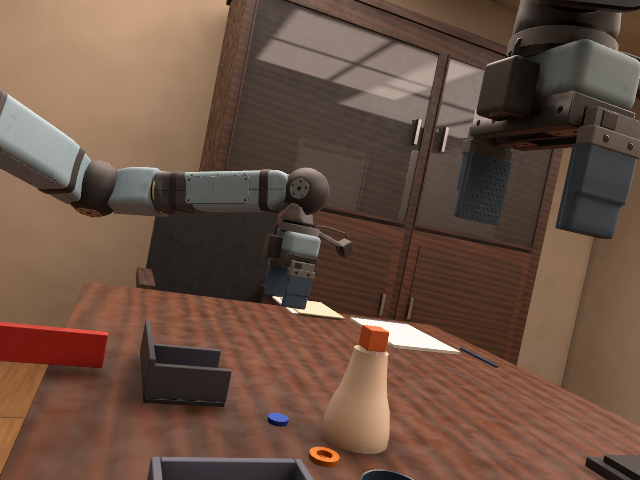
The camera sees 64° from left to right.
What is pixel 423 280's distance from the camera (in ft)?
9.709

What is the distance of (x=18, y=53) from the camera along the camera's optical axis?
110.96 inches

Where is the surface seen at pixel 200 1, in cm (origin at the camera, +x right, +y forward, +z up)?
(-72.1, 311.1, 143.9)

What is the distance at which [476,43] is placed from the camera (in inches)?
114.81

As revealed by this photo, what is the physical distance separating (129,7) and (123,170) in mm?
2510

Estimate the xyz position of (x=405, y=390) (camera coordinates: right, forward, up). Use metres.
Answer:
(0.190, 1.147, -0.335)

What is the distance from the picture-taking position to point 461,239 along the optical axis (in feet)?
10.007

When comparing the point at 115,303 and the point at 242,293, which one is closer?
the point at 115,303

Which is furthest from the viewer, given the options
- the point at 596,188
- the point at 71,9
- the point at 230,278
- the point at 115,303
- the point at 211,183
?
the point at 71,9

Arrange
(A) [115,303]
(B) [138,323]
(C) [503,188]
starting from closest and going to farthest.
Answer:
1. (C) [503,188]
2. (B) [138,323]
3. (A) [115,303]

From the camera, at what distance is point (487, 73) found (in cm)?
35.1

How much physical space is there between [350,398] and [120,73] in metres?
2.792

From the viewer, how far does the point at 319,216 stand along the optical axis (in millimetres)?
2710

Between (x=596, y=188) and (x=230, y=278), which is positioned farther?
(x=230, y=278)

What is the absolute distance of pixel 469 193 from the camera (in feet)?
1.313

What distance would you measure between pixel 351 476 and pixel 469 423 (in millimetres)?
397

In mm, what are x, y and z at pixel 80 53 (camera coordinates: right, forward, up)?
(-1357, 2921, 1056)

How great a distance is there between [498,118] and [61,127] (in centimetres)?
307.6

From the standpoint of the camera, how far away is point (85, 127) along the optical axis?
2.971m

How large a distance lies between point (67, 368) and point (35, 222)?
2.383 metres

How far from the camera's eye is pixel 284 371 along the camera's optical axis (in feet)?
3.651

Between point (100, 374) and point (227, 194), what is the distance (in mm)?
386

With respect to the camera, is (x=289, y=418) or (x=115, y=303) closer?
(x=289, y=418)
